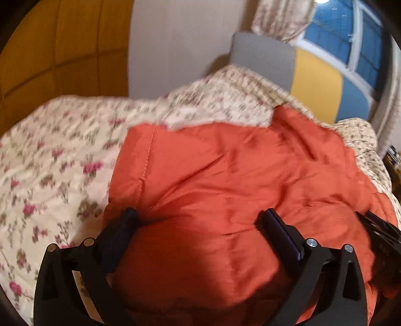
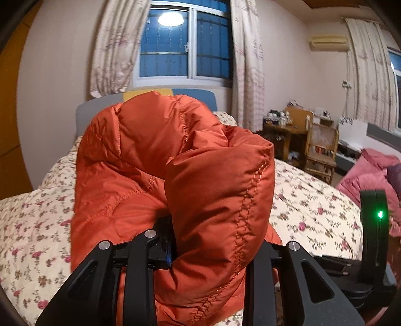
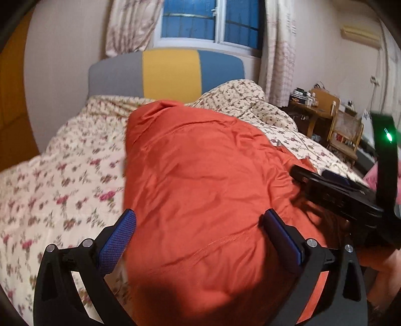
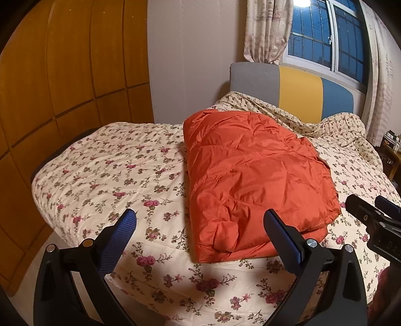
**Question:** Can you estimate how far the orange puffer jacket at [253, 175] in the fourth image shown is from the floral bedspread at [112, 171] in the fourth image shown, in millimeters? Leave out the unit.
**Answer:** 367

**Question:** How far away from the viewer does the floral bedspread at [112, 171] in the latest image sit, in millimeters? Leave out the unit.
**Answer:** 387

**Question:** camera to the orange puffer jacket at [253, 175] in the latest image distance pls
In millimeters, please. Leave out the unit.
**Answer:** 208

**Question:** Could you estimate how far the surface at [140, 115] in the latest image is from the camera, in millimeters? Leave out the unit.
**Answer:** 1599

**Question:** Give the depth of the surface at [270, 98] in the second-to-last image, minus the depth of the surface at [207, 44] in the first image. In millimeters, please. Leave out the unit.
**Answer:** 366

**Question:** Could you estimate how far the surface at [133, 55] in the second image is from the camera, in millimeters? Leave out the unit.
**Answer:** 926

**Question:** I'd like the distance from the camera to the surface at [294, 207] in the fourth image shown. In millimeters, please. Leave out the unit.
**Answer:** 170

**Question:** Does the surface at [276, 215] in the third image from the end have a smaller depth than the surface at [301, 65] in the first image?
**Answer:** Yep

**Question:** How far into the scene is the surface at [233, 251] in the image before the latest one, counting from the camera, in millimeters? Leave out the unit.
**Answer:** 89

